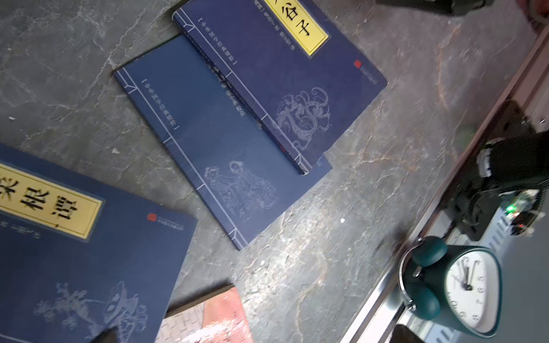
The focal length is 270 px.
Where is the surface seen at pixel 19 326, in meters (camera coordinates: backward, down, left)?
(-0.179, 0.105, 0.185)

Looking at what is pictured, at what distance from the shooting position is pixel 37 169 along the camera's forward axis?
0.20 meters

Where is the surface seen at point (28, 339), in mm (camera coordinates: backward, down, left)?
(-179, 114, 179)

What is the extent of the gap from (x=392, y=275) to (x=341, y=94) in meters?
0.20

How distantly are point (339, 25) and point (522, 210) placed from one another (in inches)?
13.69

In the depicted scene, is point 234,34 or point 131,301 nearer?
point 131,301

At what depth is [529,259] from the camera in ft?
1.33

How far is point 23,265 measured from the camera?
186mm

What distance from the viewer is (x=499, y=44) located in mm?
439

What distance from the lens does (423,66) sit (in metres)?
0.38

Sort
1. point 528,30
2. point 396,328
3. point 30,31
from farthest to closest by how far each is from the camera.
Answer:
point 528,30 > point 30,31 > point 396,328

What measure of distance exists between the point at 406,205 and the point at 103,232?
0.33 m

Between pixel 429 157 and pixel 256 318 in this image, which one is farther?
pixel 429 157

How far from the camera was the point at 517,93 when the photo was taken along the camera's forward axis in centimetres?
44.0

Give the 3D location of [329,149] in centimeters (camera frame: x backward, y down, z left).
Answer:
(-31.7, -2.2, -6.1)

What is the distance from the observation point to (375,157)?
0.34 metres

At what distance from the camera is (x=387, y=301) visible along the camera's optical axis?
317 mm

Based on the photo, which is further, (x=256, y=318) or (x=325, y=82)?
(x=325, y=82)

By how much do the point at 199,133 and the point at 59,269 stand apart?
0.495ft

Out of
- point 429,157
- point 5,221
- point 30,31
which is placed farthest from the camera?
point 429,157

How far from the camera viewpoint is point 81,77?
0.23m

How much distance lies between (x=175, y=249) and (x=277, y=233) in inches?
4.06

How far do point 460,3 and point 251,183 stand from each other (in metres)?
0.22
